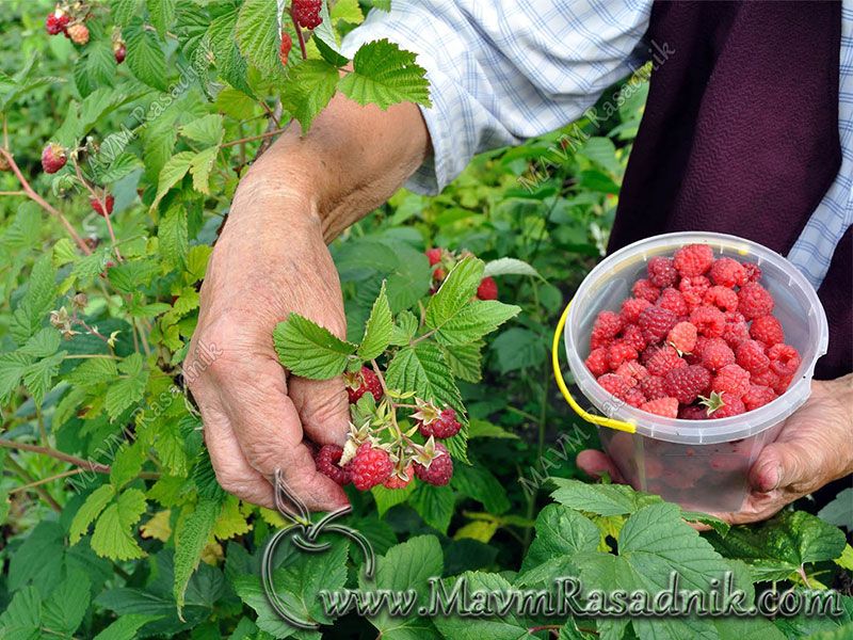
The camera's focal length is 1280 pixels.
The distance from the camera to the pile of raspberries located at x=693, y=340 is 67.3 cm.
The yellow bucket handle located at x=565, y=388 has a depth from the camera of 66.9 cm.
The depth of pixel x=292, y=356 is 58.6 cm.
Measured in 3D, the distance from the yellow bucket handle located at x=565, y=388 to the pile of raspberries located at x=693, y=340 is 7.2 cm.
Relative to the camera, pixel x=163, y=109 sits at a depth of 72.9 cm.
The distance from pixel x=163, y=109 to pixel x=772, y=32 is 35.9 cm.
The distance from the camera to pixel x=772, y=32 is 75.6 cm.
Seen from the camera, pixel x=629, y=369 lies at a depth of 67.7 cm.
